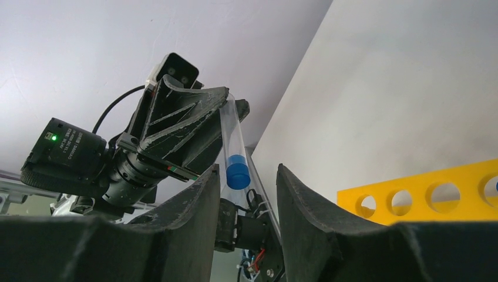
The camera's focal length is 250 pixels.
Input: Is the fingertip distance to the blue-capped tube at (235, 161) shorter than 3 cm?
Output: Yes.
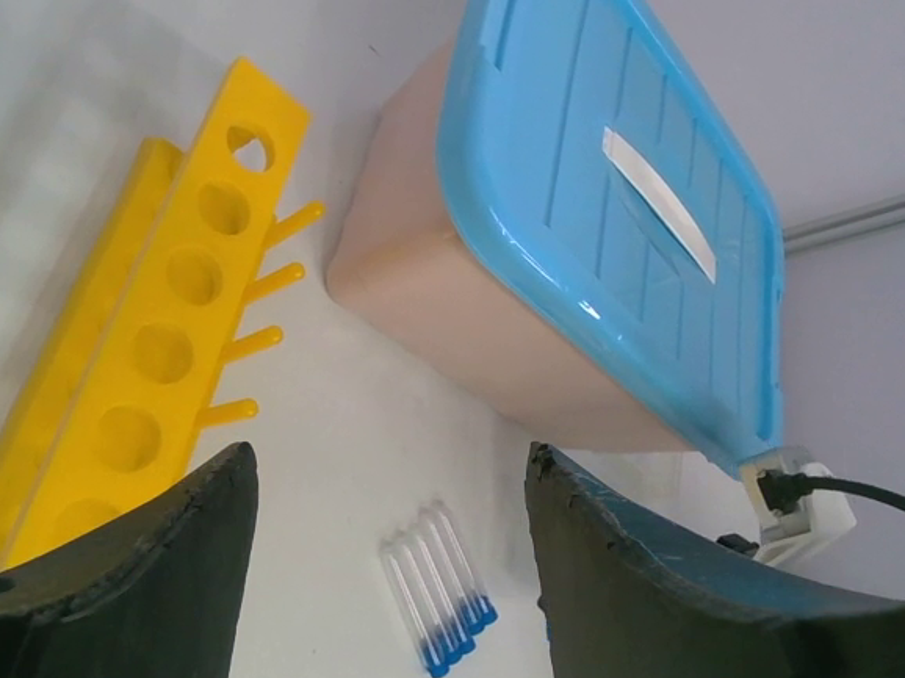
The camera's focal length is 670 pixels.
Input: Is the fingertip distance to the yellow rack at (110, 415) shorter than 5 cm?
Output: No.
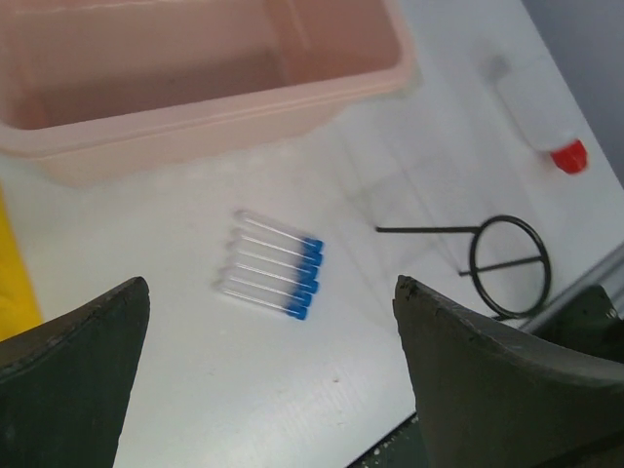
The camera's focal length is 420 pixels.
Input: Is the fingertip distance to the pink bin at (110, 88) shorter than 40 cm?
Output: Yes.
